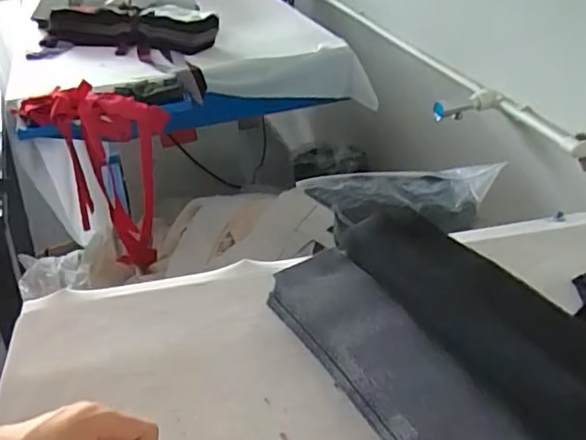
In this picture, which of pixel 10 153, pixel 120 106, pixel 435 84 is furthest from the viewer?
pixel 435 84

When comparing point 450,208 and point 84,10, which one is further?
point 84,10

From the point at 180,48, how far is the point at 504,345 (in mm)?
1126

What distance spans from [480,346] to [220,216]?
850mm

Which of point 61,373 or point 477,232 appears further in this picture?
point 477,232

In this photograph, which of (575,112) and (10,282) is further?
(575,112)

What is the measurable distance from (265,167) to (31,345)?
4.760 feet

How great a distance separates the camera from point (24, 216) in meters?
1.43

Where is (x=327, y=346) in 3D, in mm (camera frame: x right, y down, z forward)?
(34, 123, 548)

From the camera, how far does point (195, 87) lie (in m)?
1.25

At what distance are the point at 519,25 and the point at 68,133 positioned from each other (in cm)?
120.8

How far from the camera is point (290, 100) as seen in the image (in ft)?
4.41

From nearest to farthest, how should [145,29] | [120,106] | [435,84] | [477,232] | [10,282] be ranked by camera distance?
[477,232]
[10,282]
[120,106]
[145,29]
[435,84]

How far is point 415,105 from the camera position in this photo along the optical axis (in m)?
1.63

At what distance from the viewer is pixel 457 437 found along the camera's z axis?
448 mm

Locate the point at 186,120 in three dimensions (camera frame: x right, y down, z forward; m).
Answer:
(-0.234, -0.219, 1.229)

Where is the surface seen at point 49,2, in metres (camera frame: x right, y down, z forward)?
(-0.673, -0.601, 1.527)

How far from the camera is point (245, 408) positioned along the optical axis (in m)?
0.53

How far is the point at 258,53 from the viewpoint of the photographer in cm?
134.0

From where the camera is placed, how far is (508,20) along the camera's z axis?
5.081 ft

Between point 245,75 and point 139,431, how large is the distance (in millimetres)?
1041

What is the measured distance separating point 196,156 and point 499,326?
1.70 m

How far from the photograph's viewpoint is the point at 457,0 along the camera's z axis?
4.944 feet
